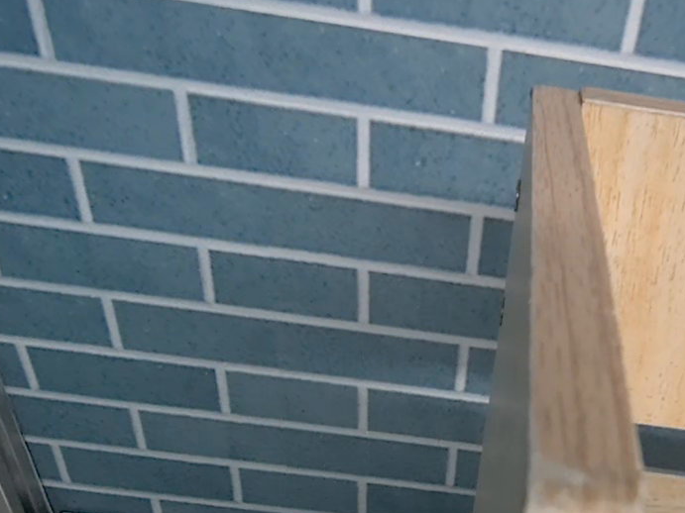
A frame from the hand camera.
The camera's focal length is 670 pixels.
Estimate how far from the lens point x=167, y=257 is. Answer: 43.0 cm
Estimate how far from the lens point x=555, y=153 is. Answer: 10.6 cm
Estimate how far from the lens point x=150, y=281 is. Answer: 44.2 cm
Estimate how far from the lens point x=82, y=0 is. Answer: 36.9 cm
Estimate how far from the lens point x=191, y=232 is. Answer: 41.7 cm
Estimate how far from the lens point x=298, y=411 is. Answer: 46.6 cm
